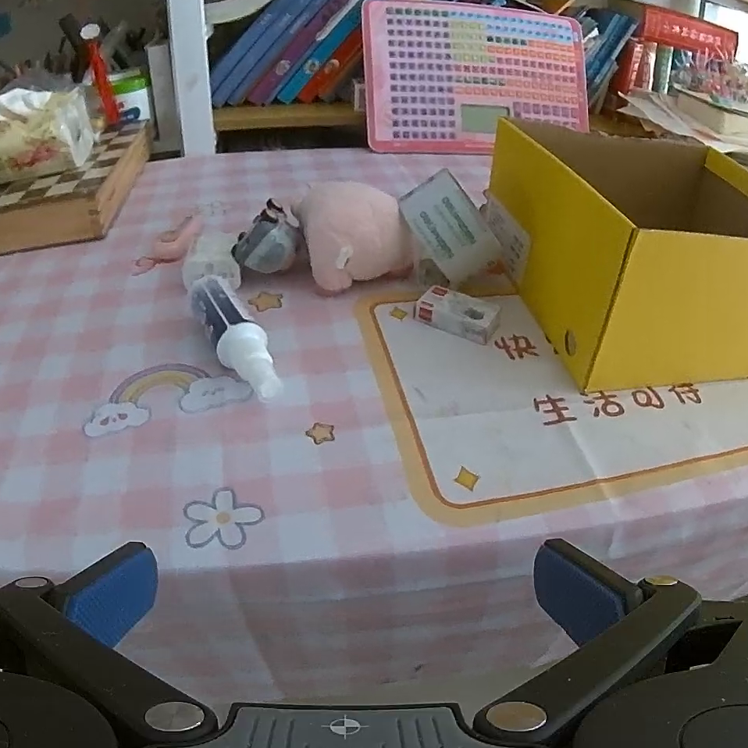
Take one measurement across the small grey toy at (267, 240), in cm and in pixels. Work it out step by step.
Actual span ≈ 4.1 cm
Edge pixels: (250, 227), (293, 261)
Apparent span = sqrt((293 - 250)^2 + (261 - 227)^2) = 55 px
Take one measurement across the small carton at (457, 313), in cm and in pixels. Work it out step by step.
Actual span ≈ 5.9 cm
Edge pixels: (417, 300), (497, 326)
Apparent span = sqrt((497 - 417)^2 + (326 - 300)^2) = 84 px
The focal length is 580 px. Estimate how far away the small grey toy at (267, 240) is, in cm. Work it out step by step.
Distance from the camera = focal length * actual span / apparent span = 580 * 4.1 / 55 = 43.2 cm
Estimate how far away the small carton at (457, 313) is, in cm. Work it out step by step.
Distance from the camera = focal length * actual span / apparent span = 580 * 5.9 / 84 = 40.7 cm
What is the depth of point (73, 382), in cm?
35.8
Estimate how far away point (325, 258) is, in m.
0.403
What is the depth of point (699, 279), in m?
0.301
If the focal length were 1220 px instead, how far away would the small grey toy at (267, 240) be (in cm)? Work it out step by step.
Distance from the camera = focal length * actual span / apparent span = 1220 * 4.1 / 55 = 90.9 cm
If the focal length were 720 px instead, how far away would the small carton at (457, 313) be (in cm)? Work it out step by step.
Distance from the camera = focal length * actual span / apparent span = 720 * 5.9 / 84 = 50.6 cm
